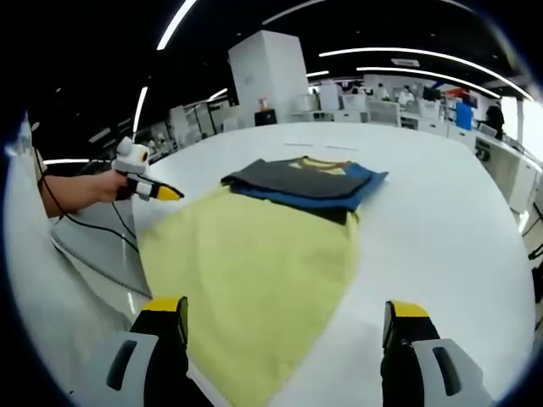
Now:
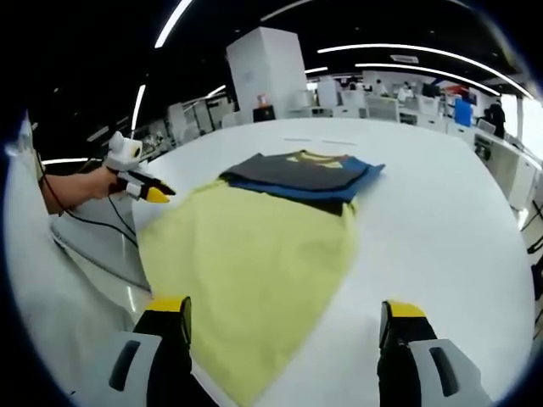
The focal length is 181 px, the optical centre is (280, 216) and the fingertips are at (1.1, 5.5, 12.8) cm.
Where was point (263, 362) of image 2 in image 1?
[266, 370]
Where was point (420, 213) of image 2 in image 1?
[423, 221]
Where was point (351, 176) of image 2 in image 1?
[355, 184]
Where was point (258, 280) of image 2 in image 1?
[261, 288]
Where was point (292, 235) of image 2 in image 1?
[295, 244]
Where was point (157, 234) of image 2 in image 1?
[159, 238]
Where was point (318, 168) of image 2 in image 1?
[321, 175]
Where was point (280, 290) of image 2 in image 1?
[284, 298]
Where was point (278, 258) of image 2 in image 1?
[282, 266]
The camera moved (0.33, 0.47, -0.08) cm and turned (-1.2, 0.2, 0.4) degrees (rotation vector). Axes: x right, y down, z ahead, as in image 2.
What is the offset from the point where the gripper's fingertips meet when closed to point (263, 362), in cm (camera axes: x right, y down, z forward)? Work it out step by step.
Match in image 1: (266, 370)
Lens distortion: too large to triangulate
Estimated depth ≈ 9.9 cm
Right of the camera ≈ -1.2 cm
Down from the camera ≈ 10.5 cm
From the fingertips = (right, down, depth) - fingertips = (-1.2, 10.5, 9.9) - (1.1, 5.5, 12.8) = (-2.3, 5.0, -2.9) cm
If I closed now, would that point be between the fingertips? no
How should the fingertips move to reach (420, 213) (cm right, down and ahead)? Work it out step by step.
Match in image 1: (423, 221)
Lens distortion: too large to triangulate
Estimated depth ≈ 17.9 cm
Right of the camera ≈ 17.7 cm
Down from the camera ≈ -0.4 cm
From the fingertips = (right, down, depth) - fingertips = (17.7, -0.4, 17.9) - (1.1, 5.5, 12.8) = (16.6, -5.9, 5.1) cm
If I closed now, would that point be between the fingertips? no
